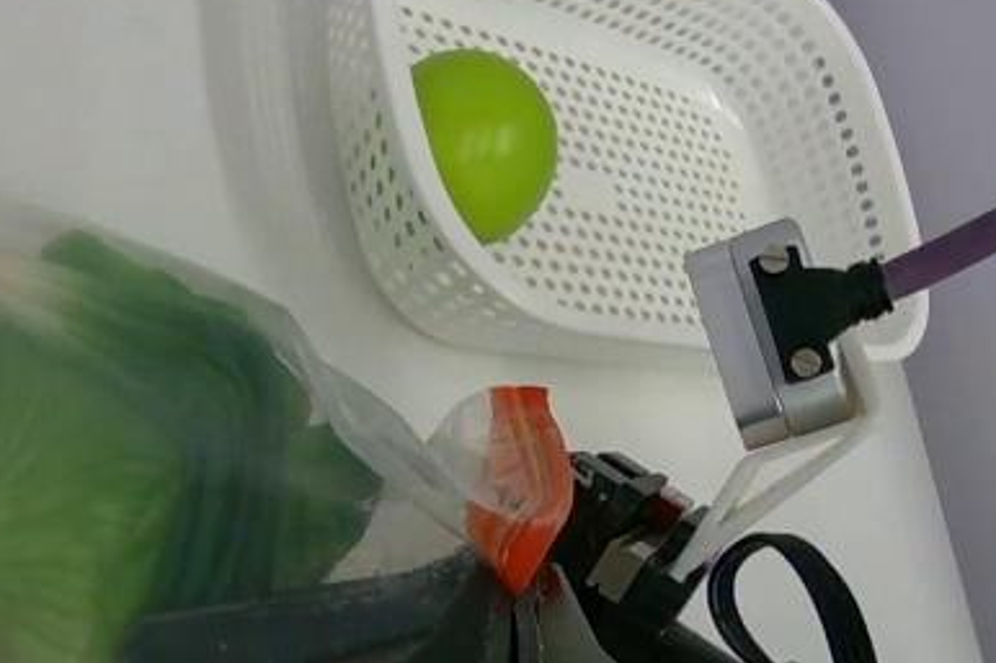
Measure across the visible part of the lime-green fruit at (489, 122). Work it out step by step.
Actual size ≈ 7.3 cm
Endpoints: (470, 50), (517, 227)
Size in pixels = sqrt((517 - 470)^2 + (227 - 50)^2) = 183 px
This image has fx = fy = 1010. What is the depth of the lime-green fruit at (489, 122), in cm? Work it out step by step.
Distance = focal length * actual size / size in pixels = 1010 * 7.3 / 183 = 40.3 cm
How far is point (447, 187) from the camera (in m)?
0.40
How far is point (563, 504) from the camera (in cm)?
14.3
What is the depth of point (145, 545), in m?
0.34
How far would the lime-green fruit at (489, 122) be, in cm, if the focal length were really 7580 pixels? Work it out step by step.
Distance = focal length * actual size / size in pixels = 7580 * 7.3 / 183 = 302.4 cm
